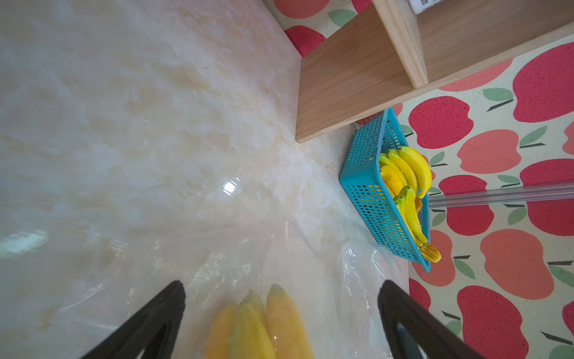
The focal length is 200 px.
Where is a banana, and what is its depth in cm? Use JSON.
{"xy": [409, 155], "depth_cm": 52.5}
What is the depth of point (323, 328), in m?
0.347
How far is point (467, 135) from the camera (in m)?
0.568
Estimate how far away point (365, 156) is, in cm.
44.3
